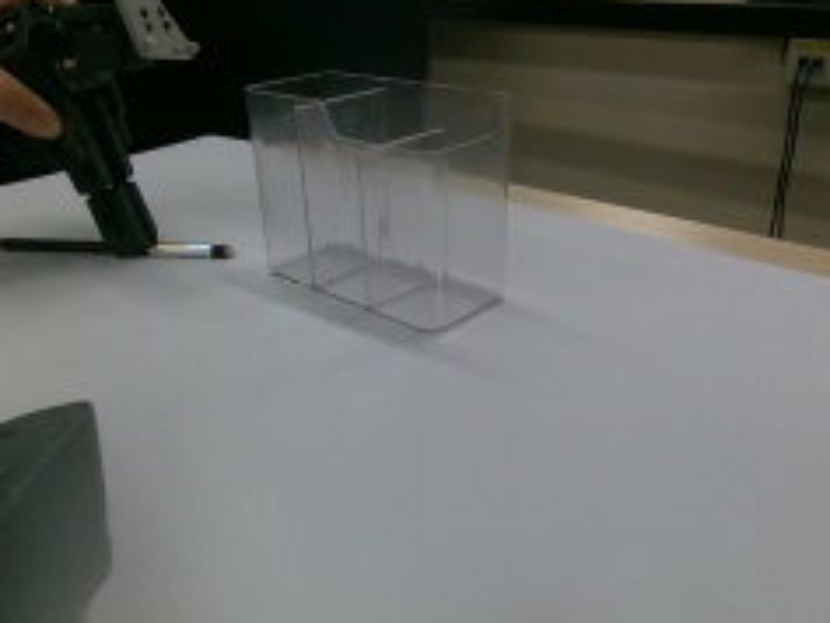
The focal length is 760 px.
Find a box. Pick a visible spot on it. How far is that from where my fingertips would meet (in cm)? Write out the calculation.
Where the fingertips would meet: at (465, 421), depth ≈ 11.2 cm
Box: at (383, 197), depth ≈ 34.0 cm
Forward = object depth - fingertip depth = 34.0 - 11.2 = 22.8 cm
Right of the fingertips ≈ -1.8 cm
Down from the fingertips ≈ -8.7 cm
Straight-line distance = sqrt(forward^2 + right^2 + down^2) = sqrt(22.8^2 + (-1.8)^2 + (-8.7)^2) = 24.5 cm
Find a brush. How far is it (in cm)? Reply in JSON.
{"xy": [57, 243], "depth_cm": 47.3}
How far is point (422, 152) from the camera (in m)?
0.316
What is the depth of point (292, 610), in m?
0.218
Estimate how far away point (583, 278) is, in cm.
40.6
